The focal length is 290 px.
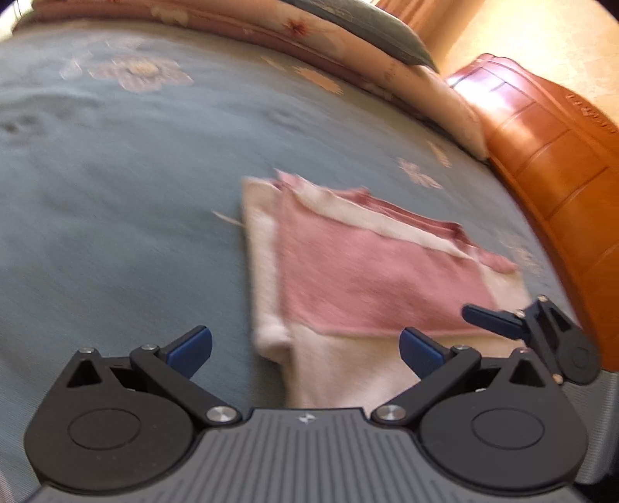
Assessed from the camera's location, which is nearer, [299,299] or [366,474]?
[366,474]

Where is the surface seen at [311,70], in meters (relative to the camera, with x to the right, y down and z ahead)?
(0.011, -0.527, 0.671)

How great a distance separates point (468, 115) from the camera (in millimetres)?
901

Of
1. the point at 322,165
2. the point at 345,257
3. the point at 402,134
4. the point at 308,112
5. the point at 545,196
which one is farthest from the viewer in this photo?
the point at 545,196

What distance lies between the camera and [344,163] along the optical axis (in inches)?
15.41

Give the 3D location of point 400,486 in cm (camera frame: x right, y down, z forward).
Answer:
(1.7, 4.1, 3.8)

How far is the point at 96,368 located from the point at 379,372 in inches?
6.93

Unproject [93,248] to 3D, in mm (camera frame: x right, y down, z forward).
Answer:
(-149, -8, 158)

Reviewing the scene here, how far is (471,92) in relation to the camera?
1.202 meters

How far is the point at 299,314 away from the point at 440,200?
0.419 meters

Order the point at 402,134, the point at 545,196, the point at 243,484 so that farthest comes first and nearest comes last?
1. the point at 545,196
2. the point at 402,134
3. the point at 243,484

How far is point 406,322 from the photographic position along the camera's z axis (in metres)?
0.225

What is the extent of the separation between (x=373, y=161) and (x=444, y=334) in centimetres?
31.4

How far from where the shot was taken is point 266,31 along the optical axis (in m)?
0.617

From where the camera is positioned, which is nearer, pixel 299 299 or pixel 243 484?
pixel 243 484

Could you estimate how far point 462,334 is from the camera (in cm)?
24.8

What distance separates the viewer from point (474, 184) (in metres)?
0.720

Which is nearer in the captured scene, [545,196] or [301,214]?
[301,214]

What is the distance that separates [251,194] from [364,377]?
0.572 feet

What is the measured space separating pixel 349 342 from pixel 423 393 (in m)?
0.127

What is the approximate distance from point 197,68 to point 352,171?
0.334 metres

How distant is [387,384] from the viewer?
0.615 ft

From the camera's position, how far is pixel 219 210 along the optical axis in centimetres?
23.1
